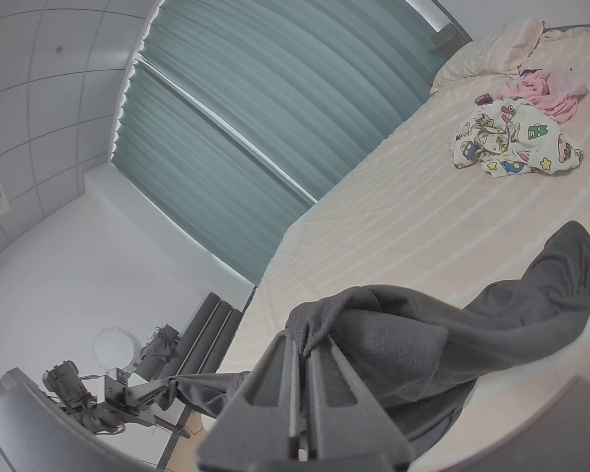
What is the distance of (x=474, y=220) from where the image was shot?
310 millimetres

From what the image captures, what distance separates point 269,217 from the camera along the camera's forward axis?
2.13 m

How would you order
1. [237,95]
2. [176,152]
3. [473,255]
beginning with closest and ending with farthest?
1. [473,255]
2. [237,95]
3. [176,152]

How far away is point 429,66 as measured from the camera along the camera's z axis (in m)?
1.03

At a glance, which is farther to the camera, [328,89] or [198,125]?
[198,125]

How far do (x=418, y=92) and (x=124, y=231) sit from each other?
3409mm

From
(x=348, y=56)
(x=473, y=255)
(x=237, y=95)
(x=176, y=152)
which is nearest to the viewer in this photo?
(x=473, y=255)

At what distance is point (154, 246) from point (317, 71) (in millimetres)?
2601

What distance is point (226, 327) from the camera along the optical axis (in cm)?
221.9

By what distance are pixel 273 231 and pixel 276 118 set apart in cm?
117.9

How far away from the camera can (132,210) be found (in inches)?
85.49

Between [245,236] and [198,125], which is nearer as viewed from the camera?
[198,125]

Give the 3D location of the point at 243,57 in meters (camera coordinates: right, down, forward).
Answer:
(-0.430, -1.472, 1.260)

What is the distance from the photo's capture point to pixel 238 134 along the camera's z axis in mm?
1657

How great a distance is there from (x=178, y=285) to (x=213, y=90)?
2177mm

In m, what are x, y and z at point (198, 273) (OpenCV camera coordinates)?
(-1.251, 0.489, 2.423)

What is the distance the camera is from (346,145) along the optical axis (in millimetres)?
1542

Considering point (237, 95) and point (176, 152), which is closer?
point (237, 95)

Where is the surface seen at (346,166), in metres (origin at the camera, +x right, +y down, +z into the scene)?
(0.450, -0.602, 1.647)

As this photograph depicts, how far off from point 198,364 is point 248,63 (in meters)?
2.88

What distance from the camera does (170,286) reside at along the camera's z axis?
2.16 m

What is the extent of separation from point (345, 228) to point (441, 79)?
1070mm

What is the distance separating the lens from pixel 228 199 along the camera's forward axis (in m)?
2.11
